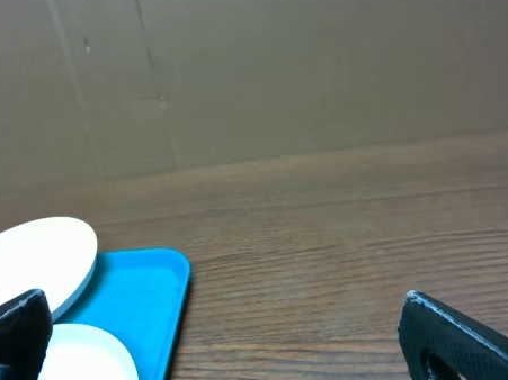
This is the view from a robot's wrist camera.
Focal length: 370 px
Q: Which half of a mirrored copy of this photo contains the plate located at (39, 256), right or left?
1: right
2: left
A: 1
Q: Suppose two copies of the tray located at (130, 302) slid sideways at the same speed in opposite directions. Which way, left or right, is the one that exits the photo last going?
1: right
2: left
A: 1
